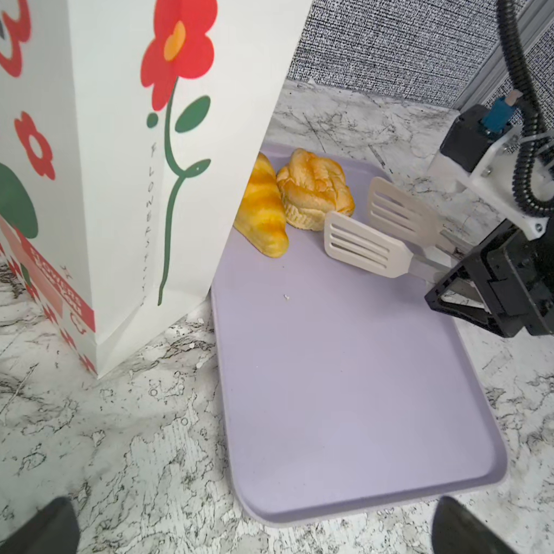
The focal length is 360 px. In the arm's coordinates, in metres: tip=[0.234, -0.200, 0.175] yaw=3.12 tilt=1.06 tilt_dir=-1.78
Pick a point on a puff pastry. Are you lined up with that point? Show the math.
Puff pastry: pixel (309, 181)
Going straight down, the gripper lands at: (160, 542)
Error right in the picture ≈ 0.108 m
Error up in the picture ≈ 0.299 m
Picture right, in the arm's axes = (cos(yaw), sin(yaw)) = (cos(3.12), sin(3.12)) = (-1.000, 0.022)
Picture up, in the arm's axes = (-sin(yaw), cos(yaw)) = (-0.022, -1.000)
Move = error right * picture right + error up * picture up = 0.108 * (-1.000, 0.022) + 0.299 * (-0.022, -1.000) = (-0.115, -0.297) m
Goal = tip + move = (0.234, -0.200) + (-0.115, -0.297) = (0.119, -0.497) m
Distance to move = sqrt((-0.115)^2 + (-0.297)^2) = 0.318 m
Lined up (within 0.02 m)? 0.318 >= 0.02, so no
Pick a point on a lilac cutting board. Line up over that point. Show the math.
Lilac cutting board: pixel (360, 425)
Going straight down, the gripper lands at: (160, 542)
Error right in the picture ≈ 0.158 m
Error up in the picture ≈ 0.081 m
Picture right, in the arm's axes = (cos(yaw), sin(yaw)) = (cos(3.12), sin(3.12)) = (-1.000, 0.022)
Picture up, in the arm's axes = (-sin(yaw), cos(yaw)) = (-0.022, -1.000)
Move = error right * picture right + error up * picture up = 0.158 * (-1.000, 0.022) + 0.081 * (-0.022, -1.000) = (-0.160, -0.078) m
Goal = tip + move = (0.234, -0.200) + (-0.160, -0.078) = (0.074, -0.278) m
Distance to move = sqrt((-0.160)^2 + (-0.078)^2) = 0.178 m
Already lined up (within 0.02 m)? 0.178 >= 0.02, so no
